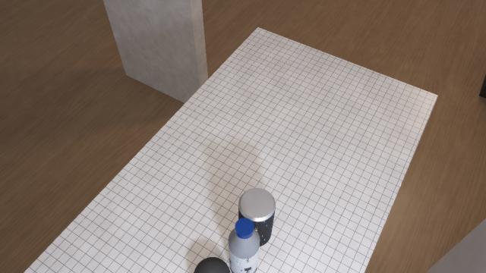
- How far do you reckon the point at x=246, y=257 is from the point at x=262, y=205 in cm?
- about 9 cm
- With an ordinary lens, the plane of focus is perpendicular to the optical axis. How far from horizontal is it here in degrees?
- about 38°
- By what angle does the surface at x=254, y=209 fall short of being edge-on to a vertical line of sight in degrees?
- about 90°
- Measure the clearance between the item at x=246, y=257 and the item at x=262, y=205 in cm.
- about 1 cm
